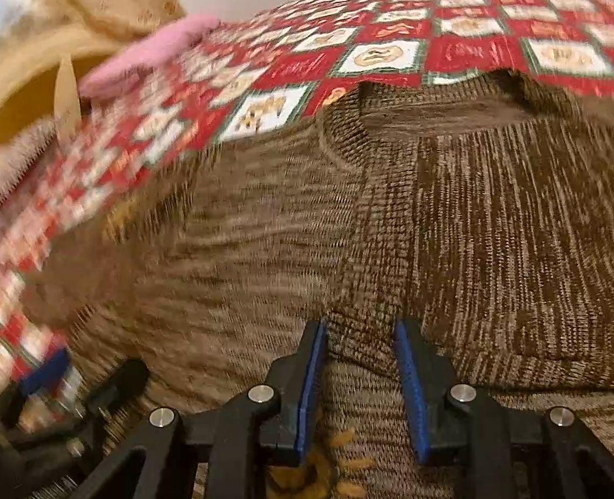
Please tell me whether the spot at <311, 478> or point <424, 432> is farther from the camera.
Probably the spot at <311, 478>.
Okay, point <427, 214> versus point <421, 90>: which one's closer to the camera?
Point <427, 214>.
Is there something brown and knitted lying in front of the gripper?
Yes, a brown knitted garment is lying there.
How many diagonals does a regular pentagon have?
A regular pentagon has five diagonals.
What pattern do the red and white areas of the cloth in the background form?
Checkered
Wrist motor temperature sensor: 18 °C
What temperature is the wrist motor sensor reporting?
18 °C
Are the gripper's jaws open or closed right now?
The gripper is open, with a gap between its two fingers.
